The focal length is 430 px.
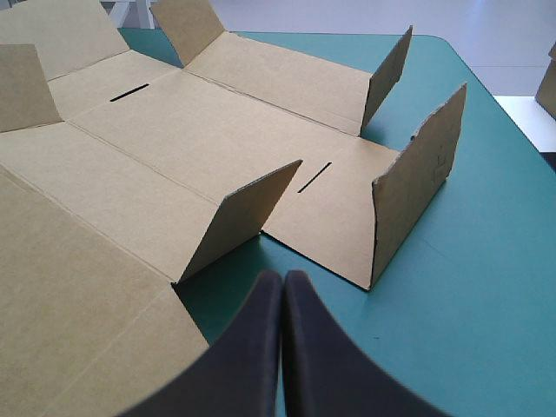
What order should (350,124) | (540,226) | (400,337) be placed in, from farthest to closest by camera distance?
(350,124), (540,226), (400,337)

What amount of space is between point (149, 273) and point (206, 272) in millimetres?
43

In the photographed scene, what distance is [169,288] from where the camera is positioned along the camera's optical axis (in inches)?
12.61

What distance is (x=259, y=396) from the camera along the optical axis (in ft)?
0.210

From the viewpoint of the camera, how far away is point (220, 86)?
0.567 meters

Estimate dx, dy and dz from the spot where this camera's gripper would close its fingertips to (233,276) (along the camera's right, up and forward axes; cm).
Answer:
(-3.5, -3.6, 21.1)

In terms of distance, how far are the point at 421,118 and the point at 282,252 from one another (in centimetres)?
28.2

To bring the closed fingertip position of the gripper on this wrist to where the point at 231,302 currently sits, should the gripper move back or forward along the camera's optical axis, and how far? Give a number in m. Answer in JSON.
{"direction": "forward", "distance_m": 0.193}

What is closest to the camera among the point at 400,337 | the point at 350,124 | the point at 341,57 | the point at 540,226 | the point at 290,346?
the point at 290,346

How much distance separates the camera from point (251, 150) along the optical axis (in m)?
0.461

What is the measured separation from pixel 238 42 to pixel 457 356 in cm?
48.9

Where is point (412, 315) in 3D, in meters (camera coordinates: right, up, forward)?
(0.099, -0.093, 0.314)

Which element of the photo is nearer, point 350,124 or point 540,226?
point 540,226

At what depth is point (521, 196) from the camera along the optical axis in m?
0.423

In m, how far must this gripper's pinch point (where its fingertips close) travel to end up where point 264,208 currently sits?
0.200

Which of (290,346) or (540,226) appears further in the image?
(540,226)

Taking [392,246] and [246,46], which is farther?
[246,46]

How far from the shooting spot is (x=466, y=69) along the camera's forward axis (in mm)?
644

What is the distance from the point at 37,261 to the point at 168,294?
4.25 inches

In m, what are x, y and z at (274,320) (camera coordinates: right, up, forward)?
(-0.001, -0.028, 0.092)

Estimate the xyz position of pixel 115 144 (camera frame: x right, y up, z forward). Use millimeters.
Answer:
(-170, 46, 456)

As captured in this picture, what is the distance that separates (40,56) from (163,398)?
573 millimetres

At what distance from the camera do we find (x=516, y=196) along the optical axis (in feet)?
1.386

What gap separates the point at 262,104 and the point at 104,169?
0.684 feet

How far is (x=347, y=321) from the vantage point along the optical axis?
0.307m

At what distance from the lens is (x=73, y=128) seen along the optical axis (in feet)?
1.557

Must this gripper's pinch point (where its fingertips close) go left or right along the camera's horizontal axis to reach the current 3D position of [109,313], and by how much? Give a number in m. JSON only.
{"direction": "left", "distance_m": 0.118}
